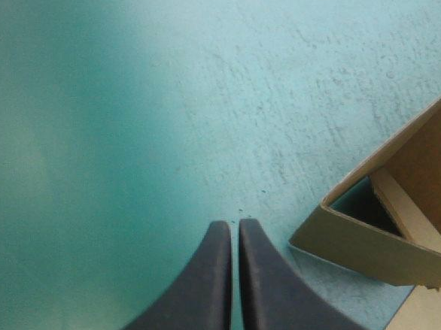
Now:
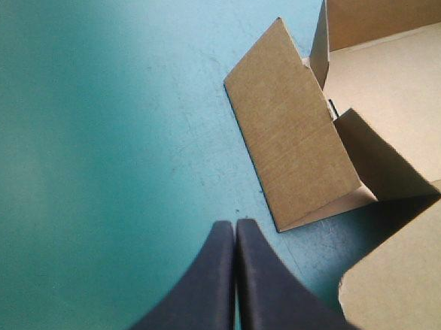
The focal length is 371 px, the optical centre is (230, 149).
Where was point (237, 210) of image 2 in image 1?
[240, 210]
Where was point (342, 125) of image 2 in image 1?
moved
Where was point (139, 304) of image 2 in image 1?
[144, 302]
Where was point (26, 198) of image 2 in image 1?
[32, 196]
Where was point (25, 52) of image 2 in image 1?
[28, 48]
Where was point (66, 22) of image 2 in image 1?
[69, 17]
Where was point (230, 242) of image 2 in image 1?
on the gripper
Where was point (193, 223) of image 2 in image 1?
[196, 223]
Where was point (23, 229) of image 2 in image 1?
[30, 228]
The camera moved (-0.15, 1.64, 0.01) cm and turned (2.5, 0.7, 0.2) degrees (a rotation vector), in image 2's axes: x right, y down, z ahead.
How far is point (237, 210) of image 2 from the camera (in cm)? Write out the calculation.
In image 1: (240, 210)
Lens distortion: small
Without the rotation = (240, 210) rotated by (-2.5, -0.7, -0.2) degrees = (236, 227)
Parallax in y = 227 - 210 = 17 px
Pixels from centre = 227 - 149 = 78 px
Depth = (focal length * move down - pixels from centre * move ahead) / parallax = (371 * 1.64 - 78 * 0.01) / 17 = (608.44 - 0.78) / 17 = 607.66 / 17 = 35.7 cm
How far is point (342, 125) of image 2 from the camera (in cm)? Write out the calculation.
In image 1: it moved, so can't triangulate
Estimated depth ~ 30.2 cm
